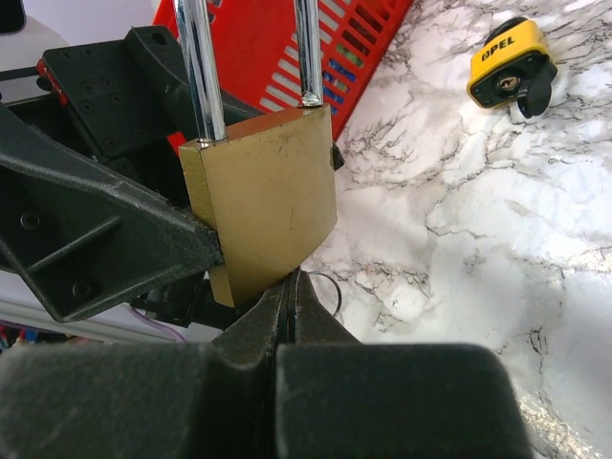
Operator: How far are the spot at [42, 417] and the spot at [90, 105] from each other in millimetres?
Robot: 170 mm.
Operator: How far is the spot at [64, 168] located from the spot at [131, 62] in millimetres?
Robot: 95 mm.
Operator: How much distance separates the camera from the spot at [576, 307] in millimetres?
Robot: 176 mm.
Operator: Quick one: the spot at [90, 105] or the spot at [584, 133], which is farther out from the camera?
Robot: The spot at [584, 133].
